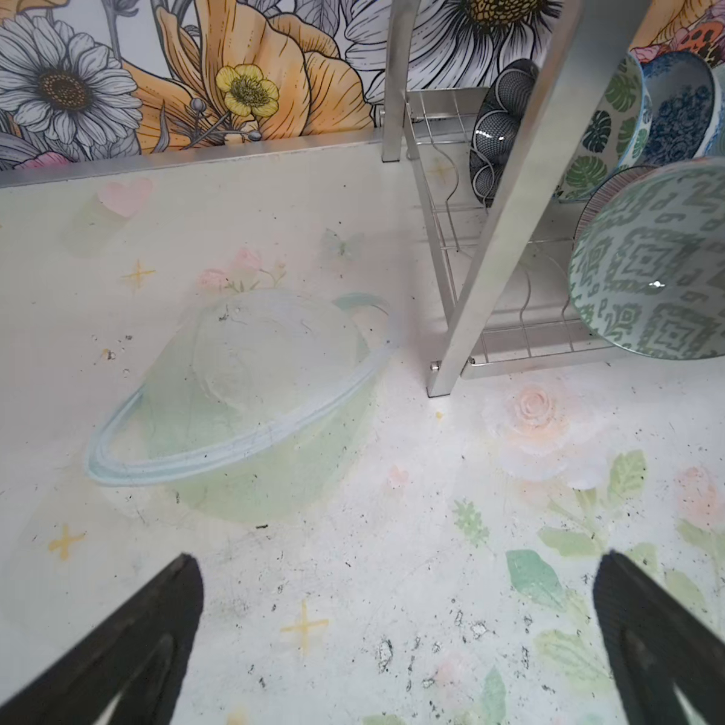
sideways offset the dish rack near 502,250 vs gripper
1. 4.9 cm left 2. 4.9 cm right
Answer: 2
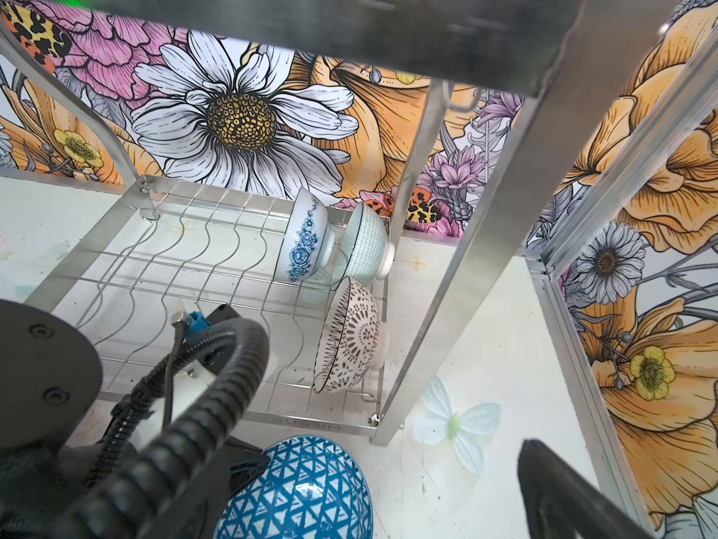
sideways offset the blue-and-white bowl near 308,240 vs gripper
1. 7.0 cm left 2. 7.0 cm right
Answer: 1
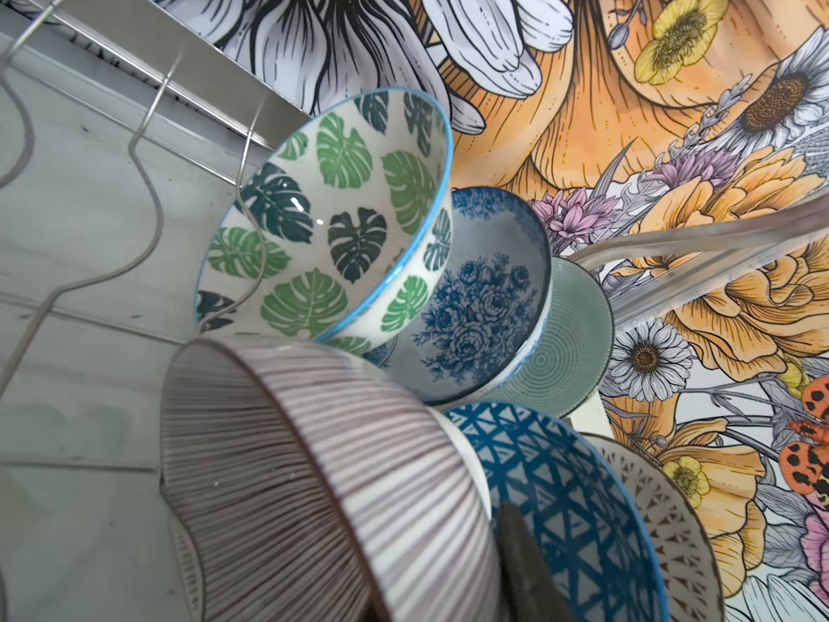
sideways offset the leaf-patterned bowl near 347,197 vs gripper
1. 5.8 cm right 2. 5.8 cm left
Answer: 2
